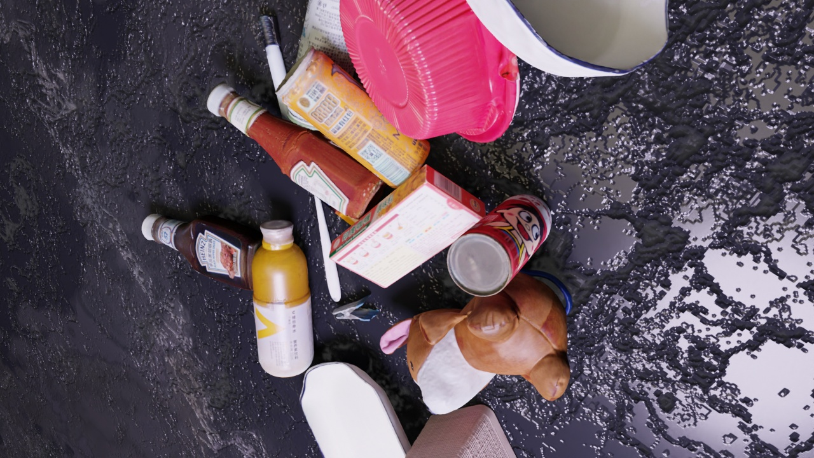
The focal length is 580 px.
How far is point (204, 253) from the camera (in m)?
0.73
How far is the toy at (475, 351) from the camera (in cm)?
56.3
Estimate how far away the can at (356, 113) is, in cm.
54.8
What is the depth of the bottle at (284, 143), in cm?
61.2
